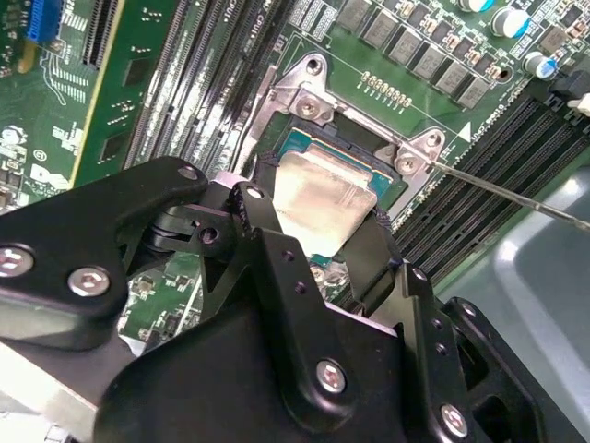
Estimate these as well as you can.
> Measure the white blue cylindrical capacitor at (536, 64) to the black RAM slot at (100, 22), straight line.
14.6 cm
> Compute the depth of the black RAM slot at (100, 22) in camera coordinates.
11.6 cm
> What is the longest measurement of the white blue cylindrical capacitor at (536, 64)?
1.1 cm
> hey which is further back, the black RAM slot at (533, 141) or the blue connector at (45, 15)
The black RAM slot
